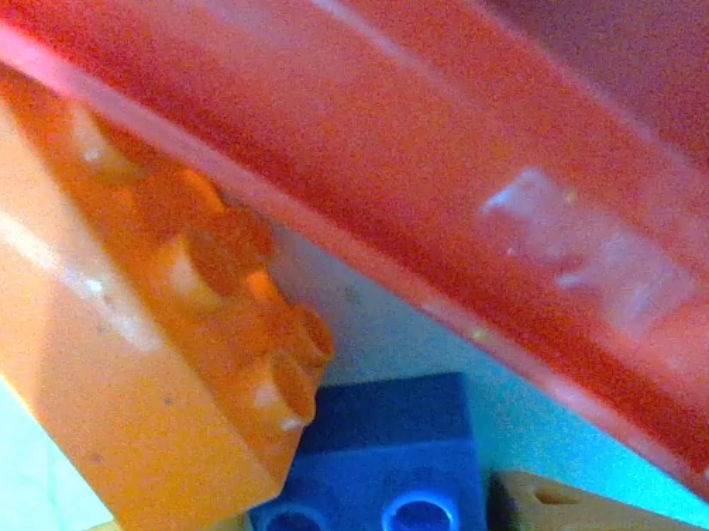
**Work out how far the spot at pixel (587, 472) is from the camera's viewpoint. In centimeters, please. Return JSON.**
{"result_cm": 8.7}

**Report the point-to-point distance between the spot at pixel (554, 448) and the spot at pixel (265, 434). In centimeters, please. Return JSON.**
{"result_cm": 5.1}

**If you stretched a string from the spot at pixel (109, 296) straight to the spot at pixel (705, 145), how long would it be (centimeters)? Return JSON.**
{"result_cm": 7.2}

